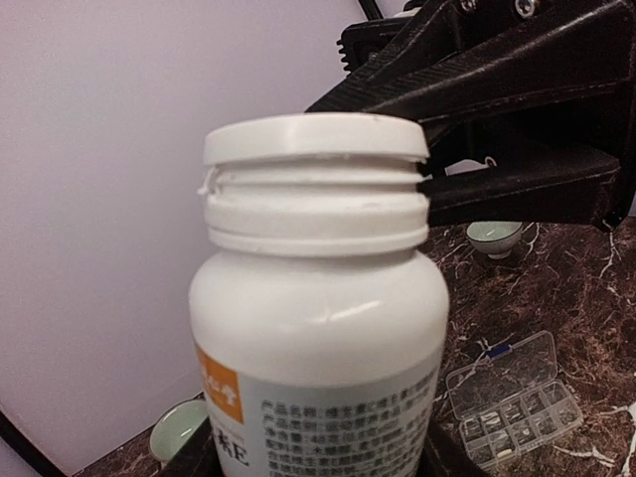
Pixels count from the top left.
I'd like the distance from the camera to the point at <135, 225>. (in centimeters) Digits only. 55.1
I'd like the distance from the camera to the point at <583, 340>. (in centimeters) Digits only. 32.1
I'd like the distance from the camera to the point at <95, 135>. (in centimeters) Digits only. 50.0
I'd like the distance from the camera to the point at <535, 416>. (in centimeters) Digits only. 27.8
